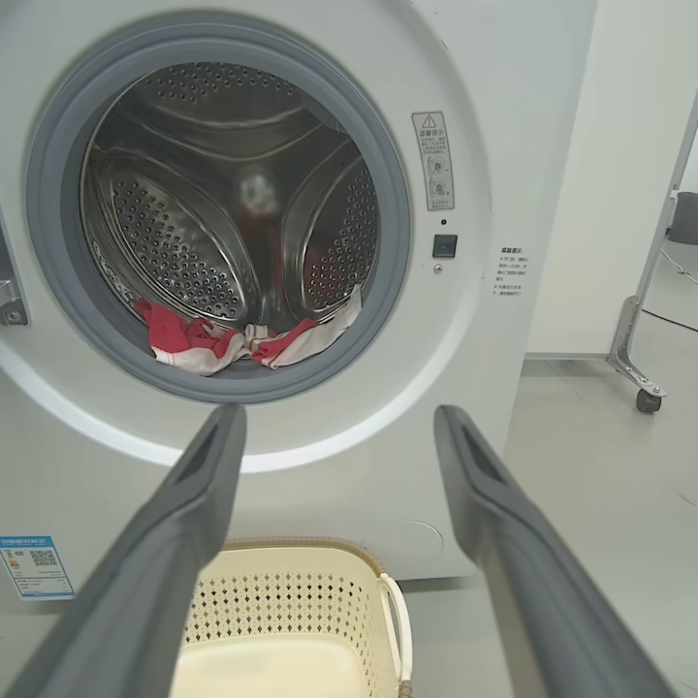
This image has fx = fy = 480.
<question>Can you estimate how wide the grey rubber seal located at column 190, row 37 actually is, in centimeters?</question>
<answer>33.8 cm</answer>
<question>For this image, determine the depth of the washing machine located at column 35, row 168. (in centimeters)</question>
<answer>39.1 cm</answer>
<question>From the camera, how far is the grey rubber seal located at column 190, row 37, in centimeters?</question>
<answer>35.9 cm</answer>
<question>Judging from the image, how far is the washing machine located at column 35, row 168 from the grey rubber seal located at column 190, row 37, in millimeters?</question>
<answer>169 mm</answer>
